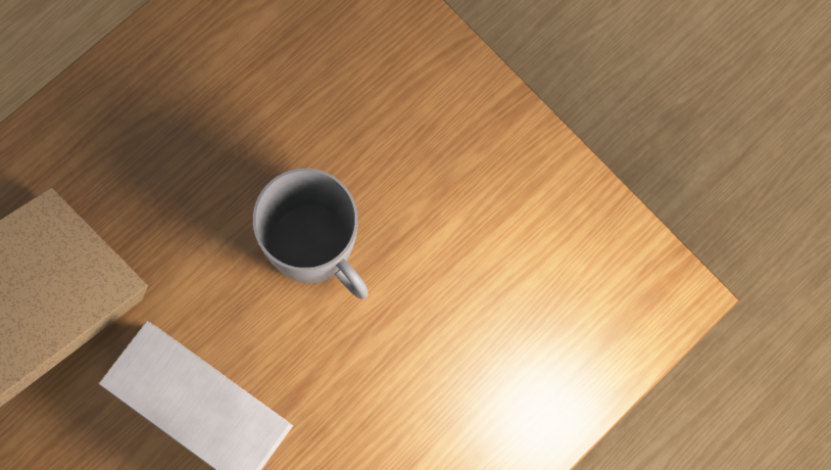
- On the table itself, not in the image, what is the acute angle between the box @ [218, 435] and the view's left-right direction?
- 35 deg.
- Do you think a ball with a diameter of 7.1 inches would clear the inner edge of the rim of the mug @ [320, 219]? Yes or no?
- No.
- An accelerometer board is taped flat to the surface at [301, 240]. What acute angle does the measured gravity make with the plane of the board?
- 90 deg.
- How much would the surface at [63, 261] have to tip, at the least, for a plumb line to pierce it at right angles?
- 28 deg.
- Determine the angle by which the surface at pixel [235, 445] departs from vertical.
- 90 deg.
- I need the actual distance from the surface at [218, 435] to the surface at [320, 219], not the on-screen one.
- 9.3 inches.
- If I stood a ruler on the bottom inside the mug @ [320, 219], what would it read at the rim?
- 4.6 inches.
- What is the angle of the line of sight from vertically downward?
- 11 deg.
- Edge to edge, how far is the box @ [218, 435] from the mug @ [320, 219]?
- 4.3 inches.
